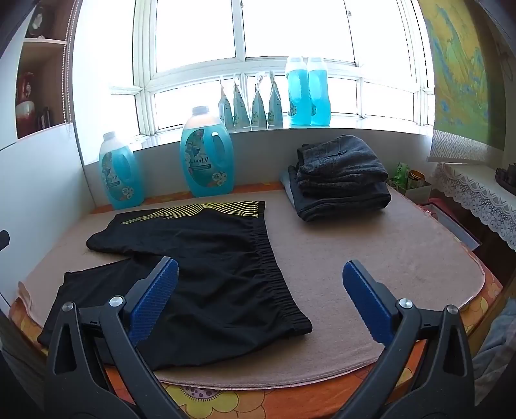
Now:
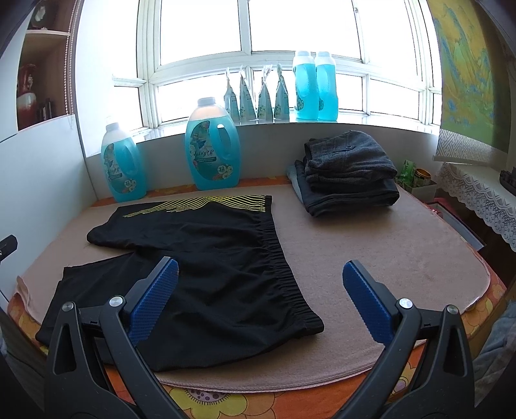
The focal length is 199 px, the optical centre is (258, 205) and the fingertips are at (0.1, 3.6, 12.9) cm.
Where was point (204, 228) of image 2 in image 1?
[199, 234]
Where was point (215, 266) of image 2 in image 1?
[209, 271]
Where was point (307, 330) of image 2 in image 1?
[295, 330]
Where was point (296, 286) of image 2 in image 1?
[286, 289]
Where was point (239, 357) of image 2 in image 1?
[230, 356]
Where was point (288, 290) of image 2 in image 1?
[278, 293]
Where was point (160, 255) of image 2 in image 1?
[158, 258]
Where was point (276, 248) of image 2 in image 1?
[268, 252]
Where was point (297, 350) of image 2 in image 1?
[285, 350]
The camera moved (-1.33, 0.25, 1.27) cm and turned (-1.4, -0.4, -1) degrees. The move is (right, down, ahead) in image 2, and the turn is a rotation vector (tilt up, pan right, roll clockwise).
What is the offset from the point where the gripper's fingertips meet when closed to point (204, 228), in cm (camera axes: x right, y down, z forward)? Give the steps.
In image 1: (199, 234)
Lens distortion: small
Without the rotation = (199, 234) rotated by (1.4, 0.4, 1) degrees = (200, 228)
Disparity in x = 200 − 204 = -4 px, too small to triangulate
Estimated depth ≈ 37.3 cm
Right of the camera ≈ -10.5 cm
Down from the camera ≈ 4.5 cm
From the fingertips = (right, down, depth) − fingertips = (-10.5, 4.5, 37.3) − (0.1, 3.6, 12.9) = (-10.6, 0.9, 24.4) cm
If I closed now, would that point be between the fingertips? no
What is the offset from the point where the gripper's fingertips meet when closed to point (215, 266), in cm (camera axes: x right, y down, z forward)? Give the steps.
In image 1: (209, 271)
Lens distortion: small
Without the rotation = (209, 271) rotated by (1.4, 0.4, 1) degrees = (210, 265)
Disparity in x = 210 − 215 = -5 px, too small to triangulate
Estimated depth ≈ 29.0 cm
Right of the camera ≈ -6.6 cm
Down from the camera ≈ 9.5 cm
From the fingertips = (right, down, depth) − fingertips = (-6.6, 9.5, 29.0) − (0.1, 3.6, 12.9) = (-6.7, 5.9, 16.1) cm
If I closed now, would that point be between the fingertips? no
